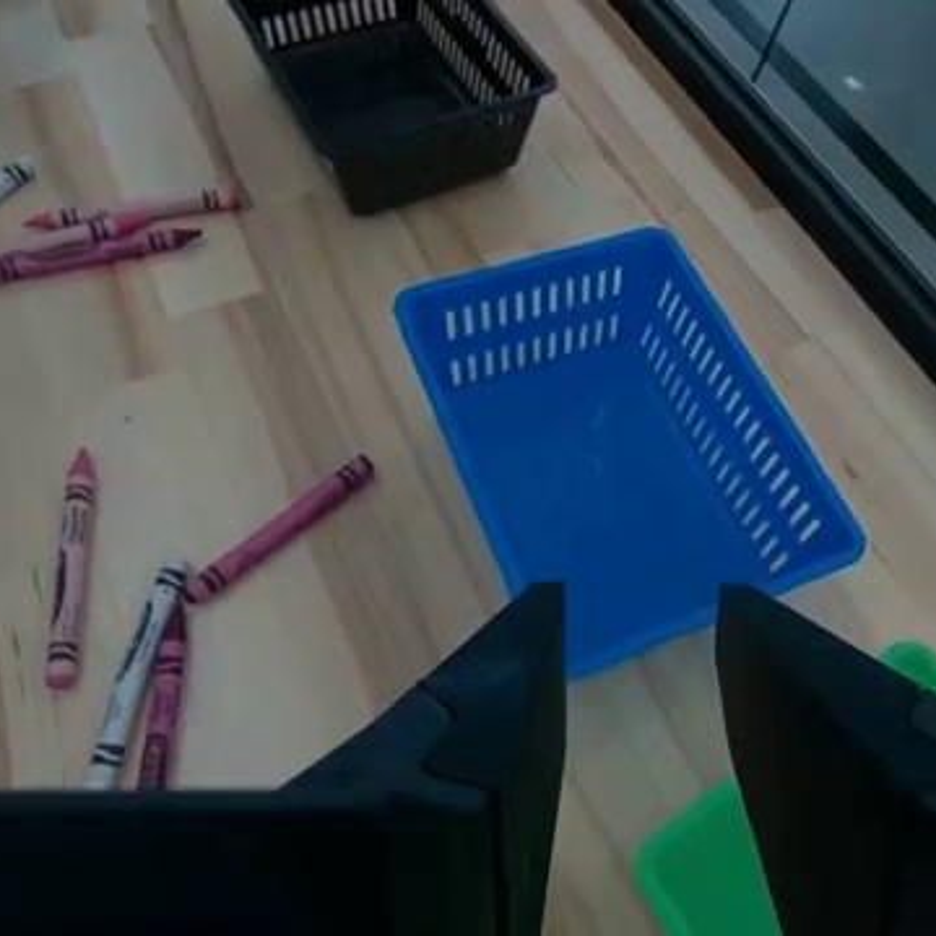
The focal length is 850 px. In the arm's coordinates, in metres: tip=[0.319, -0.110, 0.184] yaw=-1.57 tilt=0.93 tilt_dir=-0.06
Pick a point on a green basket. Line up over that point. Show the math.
Green basket: at (703, 882)
Where the gripper would land: (553, 853)
Error right in the image ≈ 0.039 m
Error up in the image ≈ -0.013 m
Image right, in the arm's axes = (cos(yaw), sin(yaw)) = (cos(-1.57), sin(-1.57)) = (0.001, -1.000)
Image up, in the arm's axes = (-sin(yaw), cos(yaw)) = (1.000, 0.001)
Move = error right · image right + error up · image up = 0.039 · (0.001, -1.000) + (-0.013) · (1.000, 0.001) = (-0.013, -0.039) m
Goal = tip + move = (0.319, -0.110) + (-0.013, -0.039) = (0.306, -0.149) m
Distance to move = √((-0.013)² + (-0.039)²) = 0.041 m
Lined up to begin with (within 0.02 m)? 0.041 ≥ 0.02, so no
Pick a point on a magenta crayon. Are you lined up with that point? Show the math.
Magenta crayon: at (357, 471)
Where the gripper would land: (553, 853)
Error right in the image ≈ -0.077 m
Error up in the image ≈ 0.133 m
Image right, in the arm's axes = (cos(yaw), sin(yaw)) = (cos(-1.57), sin(-1.57)) = (0.001, -1.000)
Image up, in the arm's axes = (-sin(yaw), cos(yaw)) = (1.000, 0.001)
Move = error right · image right + error up · image up = -0.077 · (0.001, -1.000) + 0.133 · (1.000, 0.001) = (0.133, 0.077) m
Goal = tip + move = (0.319, -0.110) + (0.133, 0.077) = (0.452, -0.033) m
Distance to move = √(0.133² + 0.077²) = 0.154 m
Lined up (within 0.02 m)? 0.154 ≥ 0.02, so no
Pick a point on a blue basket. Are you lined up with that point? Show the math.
Blue basket: at (651, 490)
Where the gripper would land: (553, 853)
Error right in the image ≈ 0.037 m
Error up in the image ≈ 0.134 m
Image right, in the arm's axes = (cos(yaw), sin(yaw)) = (cos(-1.57), sin(-1.57)) = (0.001, -1.000)
Image up, in the arm's axes = (-sin(yaw), cos(yaw)) = (1.000, 0.001)
Move = error right · image right + error up · image up = 0.037 · (0.001, -1.000) + 0.134 · (1.000, 0.001) = (0.134, -0.037) m
Goal = tip + move = (0.319, -0.110) + (0.134, -0.037) = (0.453, -0.147) m
Distance to move = √(0.134² + (-0.037)²) = 0.139 m
Lined up (within 0.02 m)? 0.139 ≥ 0.02, so no
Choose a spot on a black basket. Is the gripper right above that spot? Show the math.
Black basket: at (414, 81)
Where the gripper would land: (553, 853)
Error right in the image ≈ -0.079 m
Error up in the image ≈ 0.374 m
Image right, in the arm's axes = (cos(yaw), sin(yaw)) = (cos(-1.57), sin(-1.57)) = (0.001, -1.000)
Image up, in the arm's axes = (-sin(yaw), cos(yaw)) = (1.000, 0.001)
Move = error right · image right + error up · image up = -0.079 · (0.001, -1.000) + 0.374 · (1.000, 0.001) = (0.374, 0.079) m
Goal = tip + move = (0.319, -0.110) + (0.374, 0.079) = (0.693, -0.031) m
Distance to move = √(0.374² + 0.079²) = 0.382 m
Lined up (within 0.02 m)? 0.382 ≥ 0.02, so no
